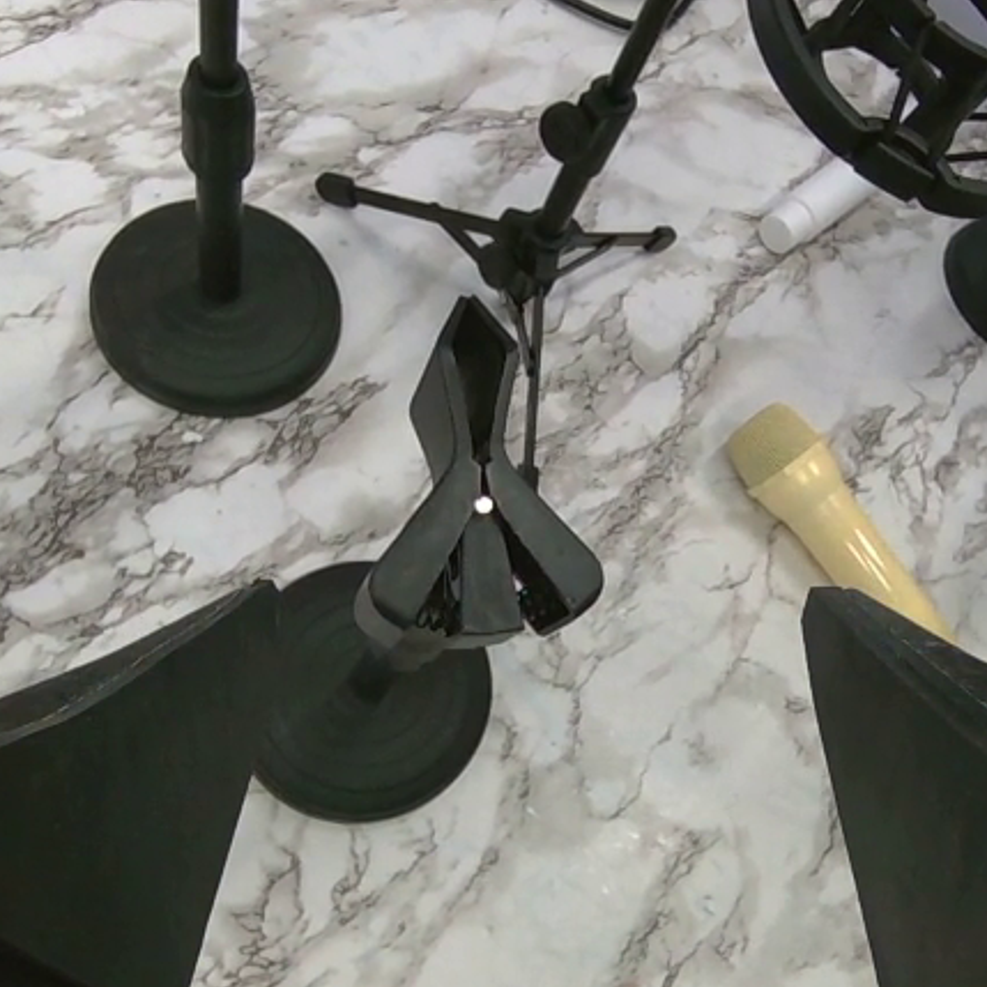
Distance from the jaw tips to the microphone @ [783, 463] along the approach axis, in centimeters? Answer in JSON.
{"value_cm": 22.6}
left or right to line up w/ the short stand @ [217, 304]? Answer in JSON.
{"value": "left"}
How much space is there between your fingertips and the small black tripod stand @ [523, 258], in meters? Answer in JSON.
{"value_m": 0.308}
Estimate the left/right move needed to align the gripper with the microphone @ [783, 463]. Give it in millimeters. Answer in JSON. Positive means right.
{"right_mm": 105}
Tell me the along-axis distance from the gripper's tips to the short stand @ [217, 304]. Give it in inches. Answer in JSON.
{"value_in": 9.8}
